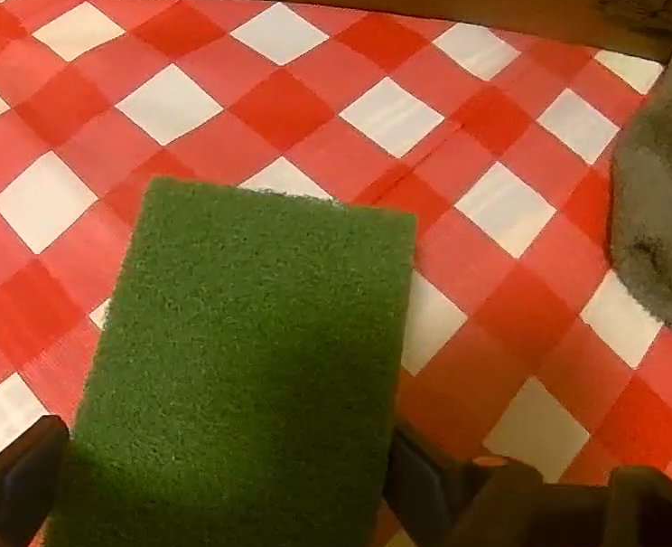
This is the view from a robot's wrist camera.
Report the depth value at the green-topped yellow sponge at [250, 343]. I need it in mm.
around 145 mm

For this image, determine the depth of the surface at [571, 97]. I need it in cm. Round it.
around 25 cm

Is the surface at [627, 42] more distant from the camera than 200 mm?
yes

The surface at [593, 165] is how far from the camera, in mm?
around 234 mm

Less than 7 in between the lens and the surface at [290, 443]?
yes

